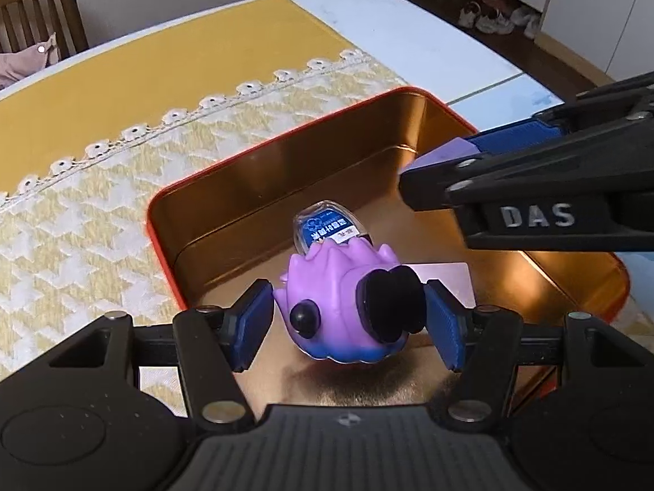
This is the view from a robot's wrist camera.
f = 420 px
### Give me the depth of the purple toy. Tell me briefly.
130mm from the camera.

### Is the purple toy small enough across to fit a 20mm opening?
No.

